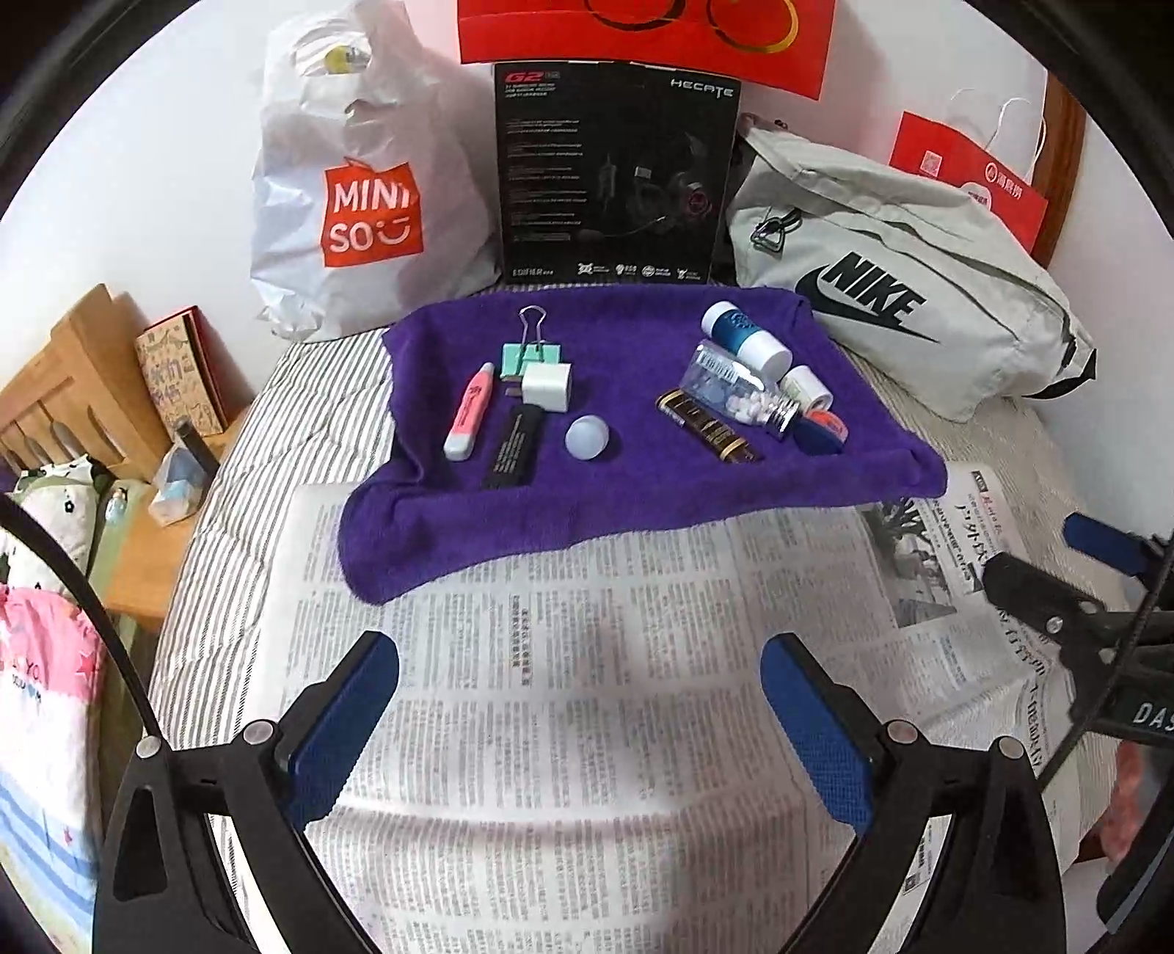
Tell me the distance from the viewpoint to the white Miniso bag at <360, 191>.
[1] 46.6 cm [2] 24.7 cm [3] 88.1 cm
2
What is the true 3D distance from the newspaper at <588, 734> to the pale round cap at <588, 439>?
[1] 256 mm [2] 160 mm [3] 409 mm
2
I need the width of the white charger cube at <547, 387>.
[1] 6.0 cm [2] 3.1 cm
2
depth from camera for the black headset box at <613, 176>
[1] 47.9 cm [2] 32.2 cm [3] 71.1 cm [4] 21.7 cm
2
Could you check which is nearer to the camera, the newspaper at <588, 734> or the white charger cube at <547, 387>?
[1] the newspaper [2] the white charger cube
1
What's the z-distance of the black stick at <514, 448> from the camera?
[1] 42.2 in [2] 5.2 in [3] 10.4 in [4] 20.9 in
3
